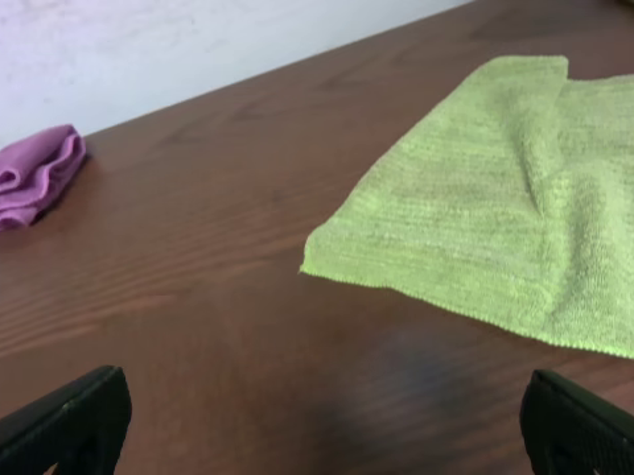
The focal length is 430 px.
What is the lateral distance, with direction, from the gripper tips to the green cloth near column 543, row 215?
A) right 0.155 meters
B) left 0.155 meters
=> A
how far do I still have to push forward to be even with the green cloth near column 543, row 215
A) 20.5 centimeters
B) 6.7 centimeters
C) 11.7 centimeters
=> A
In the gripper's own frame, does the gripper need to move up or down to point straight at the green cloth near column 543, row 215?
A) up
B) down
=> B
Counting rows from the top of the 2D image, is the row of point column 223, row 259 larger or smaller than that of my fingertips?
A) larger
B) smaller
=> B
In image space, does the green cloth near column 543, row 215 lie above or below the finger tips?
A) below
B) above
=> B
